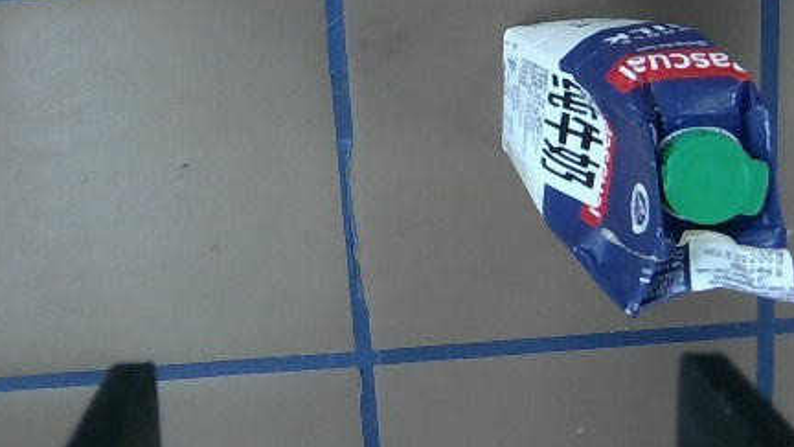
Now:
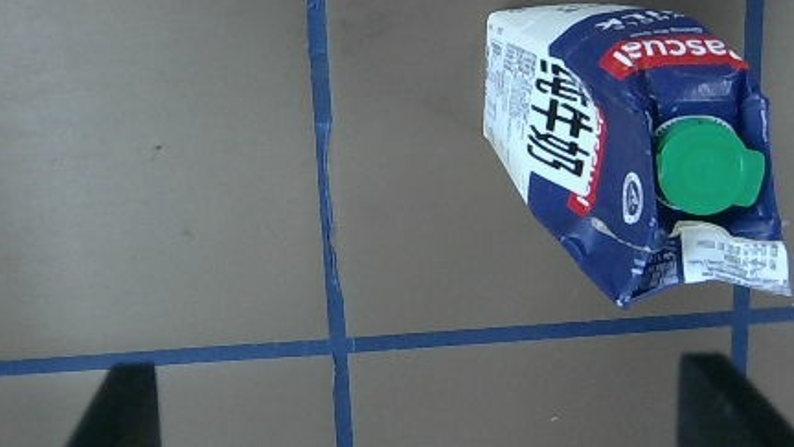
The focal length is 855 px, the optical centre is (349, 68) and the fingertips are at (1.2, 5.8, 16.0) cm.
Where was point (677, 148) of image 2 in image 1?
[681, 159]
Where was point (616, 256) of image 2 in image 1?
[625, 266]
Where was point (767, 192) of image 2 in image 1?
[772, 201]
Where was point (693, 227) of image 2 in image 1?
[701, 236]
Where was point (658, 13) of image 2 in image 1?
[665, 27]
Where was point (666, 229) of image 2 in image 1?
[673, 238]
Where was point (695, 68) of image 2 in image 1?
[699, 81]
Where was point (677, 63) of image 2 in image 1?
[680, 76]
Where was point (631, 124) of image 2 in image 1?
[636, 136]
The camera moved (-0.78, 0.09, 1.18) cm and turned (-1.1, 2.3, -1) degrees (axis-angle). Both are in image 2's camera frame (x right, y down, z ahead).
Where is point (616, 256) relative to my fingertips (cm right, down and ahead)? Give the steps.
Same point in image 1: (625, 266)
Lens distortion: small
With the camera's turn undone = (625, 266) rotated by (1.1, -2.3, 1) degrees = (583, 251)
Shift in x = 583 − 616 = -33 px
Pixels from centre = 583 − 349 = 234 px
Depth = (focal length × move right − pixels from centre × move ahead) / shift = (855 × (-0.78) − 234 × 1.18) / (-33) = (-666.9 − 276.12) / (-33) = -943.02 / (-33) = 28.6 cm
Right of the camera = (x − centre x) × depth / focal length = (616 − 349) × 28.6 / 855 = 8.9 cm
Down from the camera = (y − centre y) × depth / focal length = (256 − 68) × 28.6 / 855 = 6.3 cm
Offset = (right, down, depth) − fingertips = (8.9, 6.3, 28.6) − (1.2, 5.8, 16.0) = (7.7, 0.5, 12.6) cm
If I closed now, would that point be between the fingertips? no
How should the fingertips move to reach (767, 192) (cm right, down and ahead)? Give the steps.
Same point in image 1: (772, 201)
Lens distortion: small
With the camera's turn undone = (772, 201) rotated by (1.1, -2.3, 1) degrees = (727, 189)
Shift in x = 727 − 767 = -40 px
Pixels from centre = 727 − 349 = 378 px
Depth = (focal length × move right − pixels from centre × move ahead) / shift = (855 × (-0.78) − 378 × 1.18) / (-40) = (-666.9 − 446.04) / (-40) = -1112.94 / (-40) = 27.8 cm
Right of the camera = (x − centre x) × depth / focal length = (767 − 349) × 27.8 / 855 = 13.6 cm
Down from the camera = (y − centre y) × depth / focal length = (192 − 68) × 27.8 / 855 = 4.0 cm
Offset = (right, down, depth) − fingertips = (13.6, 4.0, 27.8) − (1.2, 5.8, 16.0) = (12.4, -1.8, 11.8) cm
If I closed now, would that point be between the fingertips? no
